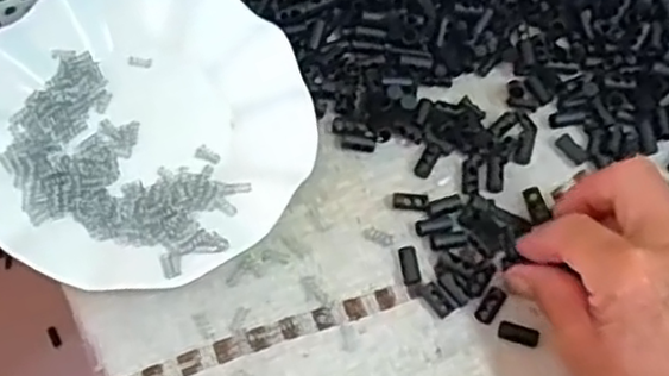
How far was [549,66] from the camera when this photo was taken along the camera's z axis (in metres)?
0.46

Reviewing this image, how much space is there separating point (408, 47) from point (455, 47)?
0.096ft

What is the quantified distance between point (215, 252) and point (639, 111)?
253 mm

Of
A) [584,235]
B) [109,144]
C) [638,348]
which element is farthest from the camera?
[109,144]

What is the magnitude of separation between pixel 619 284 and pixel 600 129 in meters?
0.14

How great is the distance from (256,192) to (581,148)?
182 mm

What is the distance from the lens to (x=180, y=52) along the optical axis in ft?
1.43

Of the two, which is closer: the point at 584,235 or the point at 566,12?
the point at 584,235

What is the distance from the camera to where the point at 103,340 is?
1.237 feet

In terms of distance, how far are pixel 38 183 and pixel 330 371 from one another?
176 millimetres

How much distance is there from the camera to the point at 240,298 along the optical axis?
0.39 m

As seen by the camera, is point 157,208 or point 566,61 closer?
point 157,208

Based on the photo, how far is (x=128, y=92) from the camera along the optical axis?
425 mm

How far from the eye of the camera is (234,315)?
0.39 m

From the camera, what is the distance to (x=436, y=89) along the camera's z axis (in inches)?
17.82

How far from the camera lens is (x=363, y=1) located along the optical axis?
44.8 cm

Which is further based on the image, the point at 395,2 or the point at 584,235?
the point at 395,2

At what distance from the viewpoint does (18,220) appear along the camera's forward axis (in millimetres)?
375

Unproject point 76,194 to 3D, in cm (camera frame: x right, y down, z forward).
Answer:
(-13.4, 0.4, 39.1)

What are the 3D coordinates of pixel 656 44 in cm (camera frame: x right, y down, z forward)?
(18.1, -8.2, 45.7)

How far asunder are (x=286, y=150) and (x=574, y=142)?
0.16 metres

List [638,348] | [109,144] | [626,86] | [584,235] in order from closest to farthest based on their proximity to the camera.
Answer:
[638,348] → [584,235] → [109,144] → [626,86]

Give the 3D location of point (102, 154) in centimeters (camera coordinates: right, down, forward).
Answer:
(-12.5, -1.8, 40.6)
